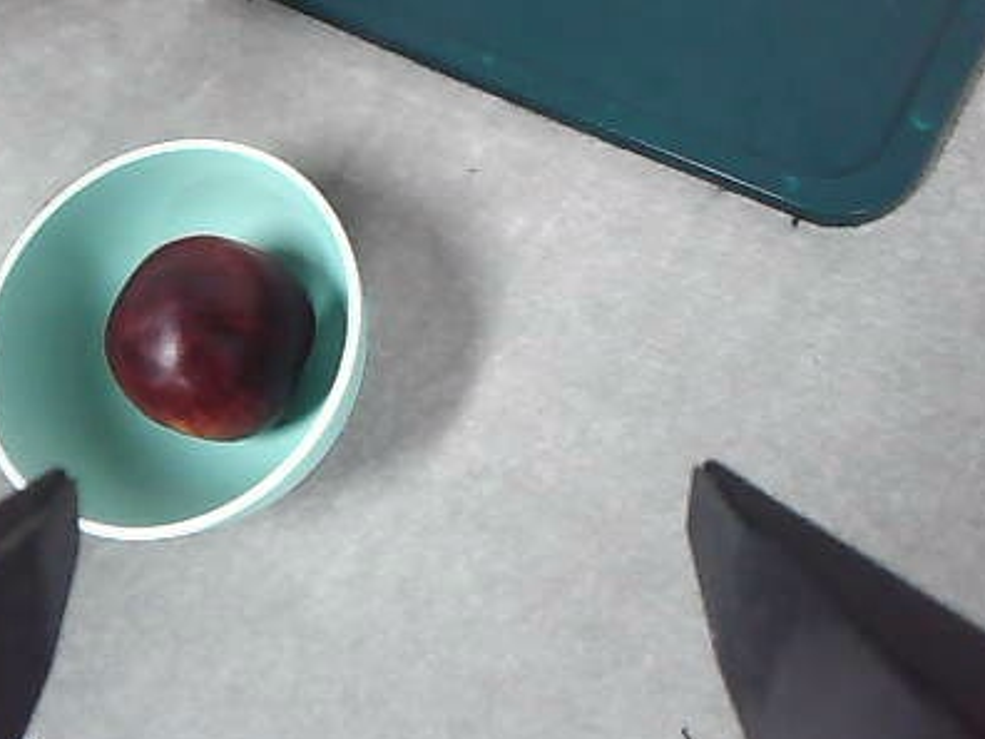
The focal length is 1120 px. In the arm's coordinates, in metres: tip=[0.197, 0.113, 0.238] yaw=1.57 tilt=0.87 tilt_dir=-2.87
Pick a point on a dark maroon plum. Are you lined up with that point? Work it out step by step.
Dark maroon plum: pixel (210, 322)
Spot straight below the gripper: (620, 677)
Offset right in the picture ≈ -0.101 m
Offset up in the picture ≈ 0.092 m
Picture right, in the arm's axes = (cos(yaw), sin(yaw)) = (cos(1.57), sin(1.57)) = (0.001, 1.000)
Picture up, in the arm's axes = (-sin(yaw), cos(yaw)) = (-1.000, 0.001)
Move = offset right * picture right + offset up * picture up = -0.101 * (0.001, 1.000) + 0.092 * (-1.000, 0.001) = (-0.092, -0.101) m
Goal = tip + move = (0.197, 0.113) + (-0.092, -0.101) = (0.105, 0.012) m
Distance to move = sqrt((-0.092)^2 + (-0.101)^2) = 0.137 m
Lined up (within 0.02 m)? 0.137 >= 0.02, so no
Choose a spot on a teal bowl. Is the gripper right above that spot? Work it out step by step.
Teal bowl: pixel (50, 404)
Spot straight below the gripper: (620, 677)
Offset right in the picture ≈ -0.165 m
Offset up in the picture ≈ 0.079 m
Picture right, in the arm's axes = (cos(yaw), sin(yaw)) = (cos(1.57), sin(1.57)) = (0.001, 1.000)
Picture up, in the arm's axes = (-sin(yaw), cos(yaw)) = (-1.000, 0.001)
Move = offset right * picture right + offset up * picture up = -0.165 * (0.001, 1.000) + 0.079 * (-1.000, 0.001) = (-0.079, -0.165) m
Goal = tip + move = (0.197, 0.113) + (-0.079, -0.165) = (0.118, -0.052) m
Distance to move = sqrt((-0.079)^2 + (-0.165)^2) = 0.183 m
Lined up (within 0.02 m)? 0.183 >= 0.02, so no
